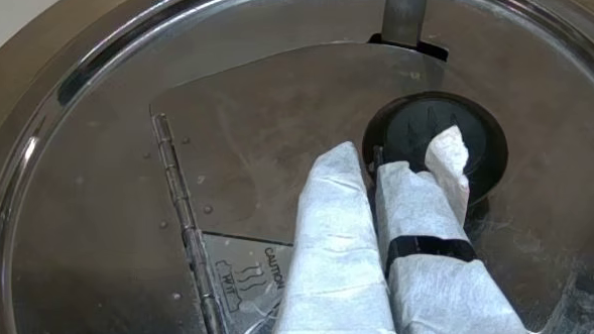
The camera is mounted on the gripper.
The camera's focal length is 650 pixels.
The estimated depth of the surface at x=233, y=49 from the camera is 23.0 centimetres.
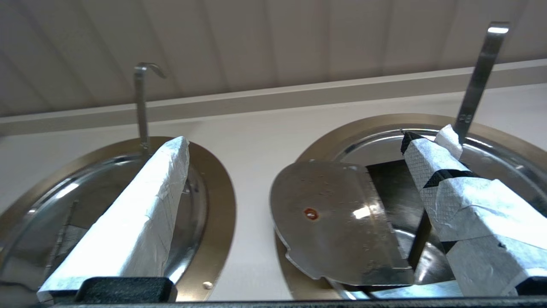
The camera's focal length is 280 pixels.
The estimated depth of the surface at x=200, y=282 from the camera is 24.5 centimetres.
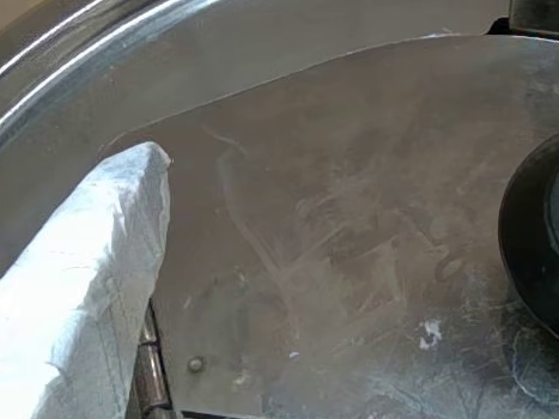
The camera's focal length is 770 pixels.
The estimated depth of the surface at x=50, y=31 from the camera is 17.9 centimetres.
